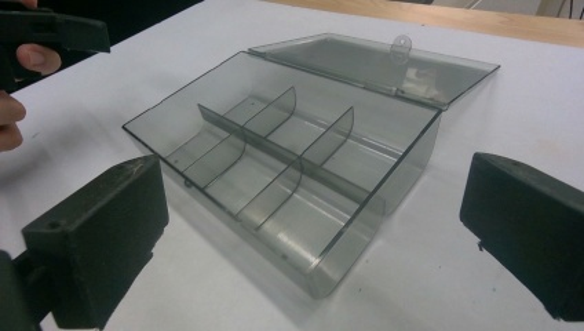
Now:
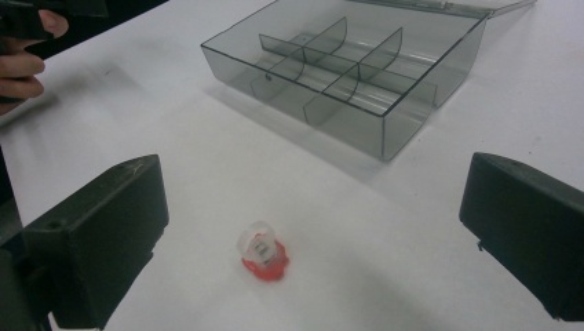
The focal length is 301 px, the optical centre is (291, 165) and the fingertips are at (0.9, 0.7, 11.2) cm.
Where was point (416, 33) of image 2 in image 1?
[368, 113]
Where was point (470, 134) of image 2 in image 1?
[425, 254]
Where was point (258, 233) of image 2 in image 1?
out of view
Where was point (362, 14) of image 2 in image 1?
[311, 86]
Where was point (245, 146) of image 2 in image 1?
[168, 257]
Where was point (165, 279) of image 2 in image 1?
out of view
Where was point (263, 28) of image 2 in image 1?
[203, 96]
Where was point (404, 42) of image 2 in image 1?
[355, 124]
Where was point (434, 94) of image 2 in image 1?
[384, 207]
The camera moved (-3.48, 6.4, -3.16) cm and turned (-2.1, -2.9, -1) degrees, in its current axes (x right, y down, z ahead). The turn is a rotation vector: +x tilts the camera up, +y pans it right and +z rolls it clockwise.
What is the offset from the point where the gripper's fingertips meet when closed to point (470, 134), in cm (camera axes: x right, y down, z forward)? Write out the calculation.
Same point in image 1: (425, 254)
Lens distortion: small
With the camera's turn undone = (425, 254) rotated by (2.1, 2.9, 1) degrees = (441, 247)
Parallax in y = 247 - 134 = 113 px
Pixels from centre = 247 - 165 = 82 px
Depth = (focal length * move down - pixels from centre * move ahead) / parallax = (301 * 6.4 - 82 * (-3.16)) / 113 = (1926.4 - (-259.12)) / 113 = 2185.52 / 113 = 19.3 cm
Right of the camera = (x - centre x) * depth / focal length = (470 - 291) * 19.3 / 301 = 11.5 cm
Down from the camera = (y - centre y) * depth / focal length = (134 - 165) * 19.3 / 301 = -2.0 cm
Offset = (right, down, depth) - fingertips = (11.5, -2.0, 19.3) - (0.9, 0.7, 11.2) = (10.6, -2.7, 8.1) cm
Would closing now pinch that exact spot? no
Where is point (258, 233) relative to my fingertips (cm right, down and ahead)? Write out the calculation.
Same point in image 1: out of view, so can't triangulate
Depth by eye ~ 16.9 cm
Right of the camera = (x - centre x) * depth / focal length = (258 - 291) * 16.9 / 301 = -1.9 cm
Down from the camera = (y - centre y) * depth / focal length = (233 - 165) * 16.9 / 301 = 3.8 cm
Offset = (right, down, depth) - fingertips = (-1.9, 3.8, 16.9) - (0.9, 0.7, 11.2) = (-2.8, 3.1, 5.7) cm
Would closing now pinch that exact spot? no
